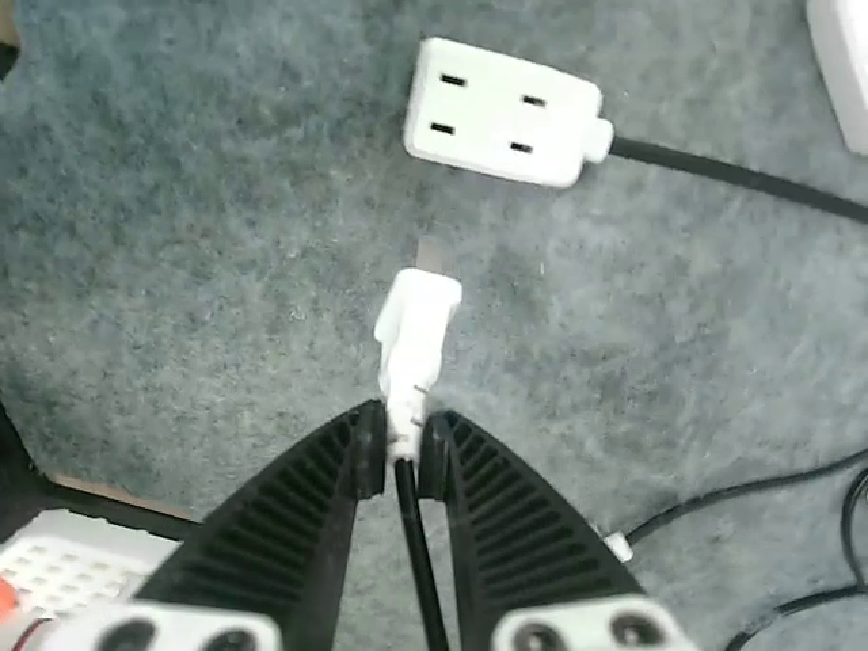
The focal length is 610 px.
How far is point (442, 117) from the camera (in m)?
0.160
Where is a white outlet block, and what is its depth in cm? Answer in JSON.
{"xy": [503, 110], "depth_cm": 16.0}
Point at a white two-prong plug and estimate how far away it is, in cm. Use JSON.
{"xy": [419, 327], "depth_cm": 14.1}
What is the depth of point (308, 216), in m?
0.190
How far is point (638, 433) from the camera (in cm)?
22.5
